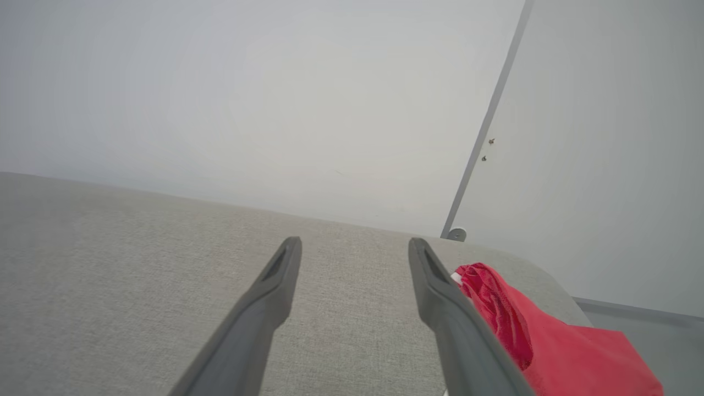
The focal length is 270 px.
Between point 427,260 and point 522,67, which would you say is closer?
point 427,260

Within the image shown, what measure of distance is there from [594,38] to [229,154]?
2.484ft

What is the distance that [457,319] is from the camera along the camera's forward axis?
0.07 metres

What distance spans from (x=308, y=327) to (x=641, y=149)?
0.81 m

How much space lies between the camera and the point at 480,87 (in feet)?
1.63

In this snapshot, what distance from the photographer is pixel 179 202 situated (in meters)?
0.41

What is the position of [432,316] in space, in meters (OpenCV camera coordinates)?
(0.024, 0.036, 0.081)

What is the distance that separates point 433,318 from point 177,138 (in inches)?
24.87

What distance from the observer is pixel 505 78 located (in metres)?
0.51

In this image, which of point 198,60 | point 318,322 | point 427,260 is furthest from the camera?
point 198,60

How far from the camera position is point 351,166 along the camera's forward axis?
57.0cm

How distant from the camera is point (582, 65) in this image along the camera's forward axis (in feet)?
1.69

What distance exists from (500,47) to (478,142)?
17.2 centimetres

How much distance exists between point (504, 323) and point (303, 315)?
177mm

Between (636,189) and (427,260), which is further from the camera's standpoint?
(636,189)

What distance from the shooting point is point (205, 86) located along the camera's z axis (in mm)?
510

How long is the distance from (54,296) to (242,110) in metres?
0.40

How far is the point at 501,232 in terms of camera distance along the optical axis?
69.3 centimetres

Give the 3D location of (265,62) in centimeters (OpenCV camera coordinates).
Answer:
(-15.5, -24.5, 48.6)

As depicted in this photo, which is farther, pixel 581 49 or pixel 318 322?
pixel 581 49

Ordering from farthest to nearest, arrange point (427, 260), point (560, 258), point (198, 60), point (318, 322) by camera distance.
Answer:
point (560, 258)
point (198, 60)
point (318, 322)
point (427, 260)

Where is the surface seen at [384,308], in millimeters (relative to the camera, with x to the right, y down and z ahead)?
(34, 114, 279)

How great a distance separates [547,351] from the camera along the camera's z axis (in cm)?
20.3
